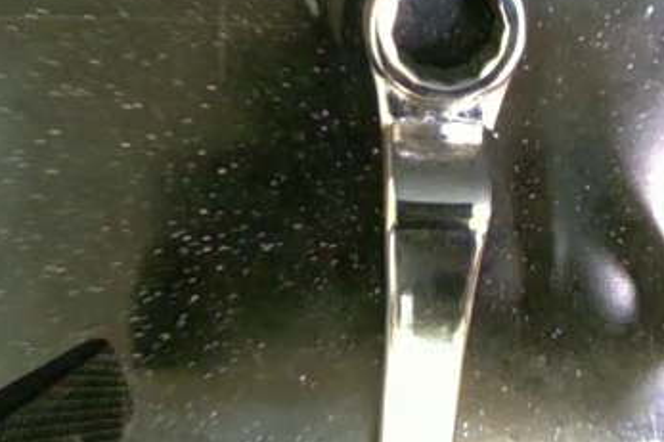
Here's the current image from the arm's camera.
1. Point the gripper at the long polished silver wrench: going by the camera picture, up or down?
That's a move up.
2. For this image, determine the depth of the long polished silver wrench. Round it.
The camera is 0.09 m from the long polished silver wrench.
